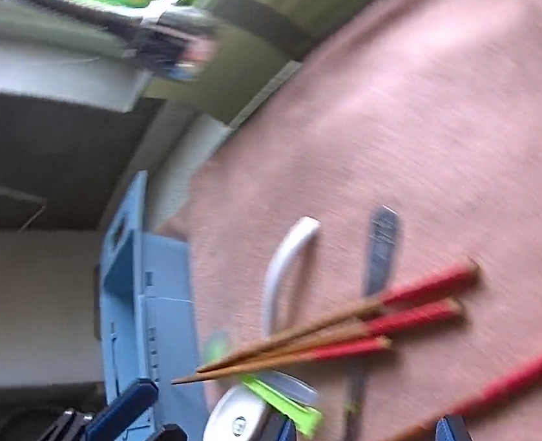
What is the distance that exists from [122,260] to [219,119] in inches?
7.40

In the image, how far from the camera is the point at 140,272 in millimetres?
347

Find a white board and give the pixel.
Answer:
(8, 313)

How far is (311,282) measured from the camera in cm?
22.7

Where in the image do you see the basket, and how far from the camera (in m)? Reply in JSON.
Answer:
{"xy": [150, 313], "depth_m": 0.338}

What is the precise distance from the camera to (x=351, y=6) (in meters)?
0.294

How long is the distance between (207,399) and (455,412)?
24.4 cm

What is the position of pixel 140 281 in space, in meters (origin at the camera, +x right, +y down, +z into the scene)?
(-0.118, 0.048, 0.343)

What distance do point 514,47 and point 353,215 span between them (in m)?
0.120

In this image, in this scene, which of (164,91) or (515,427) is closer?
(515,427)

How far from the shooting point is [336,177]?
0.741ft

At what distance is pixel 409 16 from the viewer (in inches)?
8.22

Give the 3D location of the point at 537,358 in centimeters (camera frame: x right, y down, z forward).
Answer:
(9.7, 4.7, 11.5)

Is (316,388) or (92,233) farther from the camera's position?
(92,233)

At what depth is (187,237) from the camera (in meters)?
0.430

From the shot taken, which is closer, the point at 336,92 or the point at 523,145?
the point at 523,145

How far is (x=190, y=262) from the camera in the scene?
1.291 ft

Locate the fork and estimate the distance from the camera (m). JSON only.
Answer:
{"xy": [350, 439], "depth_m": 0.179}

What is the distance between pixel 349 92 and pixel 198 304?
226 mm

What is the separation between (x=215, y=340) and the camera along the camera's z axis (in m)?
0.318
